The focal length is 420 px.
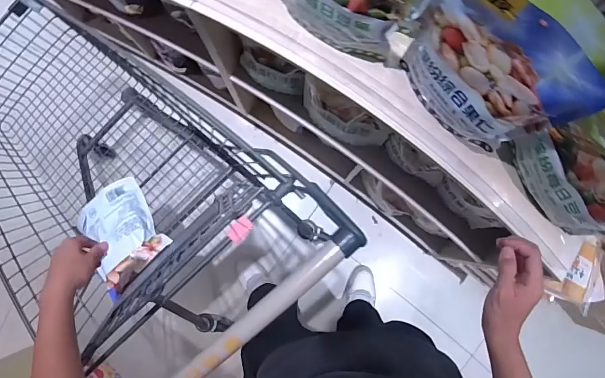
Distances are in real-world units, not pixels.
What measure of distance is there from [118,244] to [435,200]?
75.2 centimetres

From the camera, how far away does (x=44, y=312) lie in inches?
16.39

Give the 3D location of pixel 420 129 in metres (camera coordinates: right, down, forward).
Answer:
(0.191, -0.101, 0.647)

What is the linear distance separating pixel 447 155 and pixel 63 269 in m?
0.594

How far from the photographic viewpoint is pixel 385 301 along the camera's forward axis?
1367 millimetres

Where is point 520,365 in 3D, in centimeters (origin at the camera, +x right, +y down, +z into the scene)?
(26.4, 18.4, 40.1)

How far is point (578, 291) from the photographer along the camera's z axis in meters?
0.768

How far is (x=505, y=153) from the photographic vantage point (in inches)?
25.35

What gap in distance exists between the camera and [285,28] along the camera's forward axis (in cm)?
65.0

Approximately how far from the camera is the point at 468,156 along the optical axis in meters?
0.647

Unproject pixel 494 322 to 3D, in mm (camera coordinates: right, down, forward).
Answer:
(226, 138, 419)

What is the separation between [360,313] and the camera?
1.244m

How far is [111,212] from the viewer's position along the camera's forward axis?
2.890 ft

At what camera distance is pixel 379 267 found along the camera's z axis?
1.374 meters

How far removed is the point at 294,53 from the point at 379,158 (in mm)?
407
